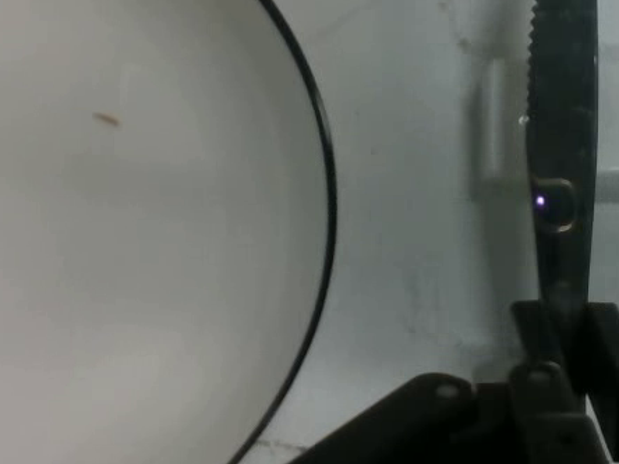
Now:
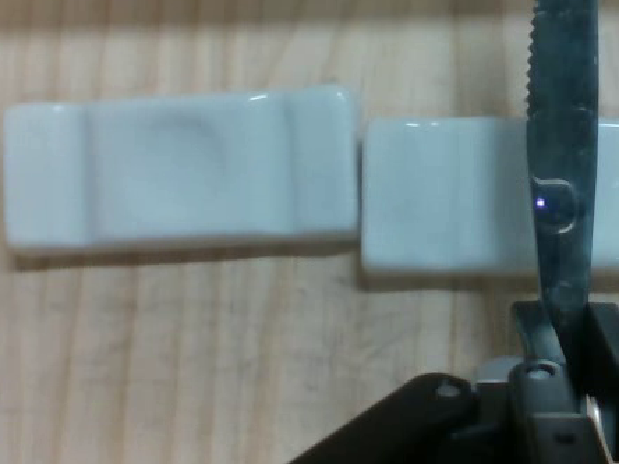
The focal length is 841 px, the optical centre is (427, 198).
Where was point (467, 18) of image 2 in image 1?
out of view
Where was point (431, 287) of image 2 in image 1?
out of view
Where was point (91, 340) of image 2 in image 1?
out of view
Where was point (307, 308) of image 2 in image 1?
out of view
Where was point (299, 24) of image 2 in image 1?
out of view
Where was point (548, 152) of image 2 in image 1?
moved
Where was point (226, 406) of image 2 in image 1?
out of view
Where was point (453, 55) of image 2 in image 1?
out of view
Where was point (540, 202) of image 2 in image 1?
moved
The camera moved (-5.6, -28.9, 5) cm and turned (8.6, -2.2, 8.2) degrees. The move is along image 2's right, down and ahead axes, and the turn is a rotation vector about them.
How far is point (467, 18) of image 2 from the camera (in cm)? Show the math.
In image 1: out of view, so can't triangulate
Estimated depth ~ 27.3 cm
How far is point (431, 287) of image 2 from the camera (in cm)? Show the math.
In image 1: out of view, so can't triangulate
Estimated depth ~ 25.4 cm
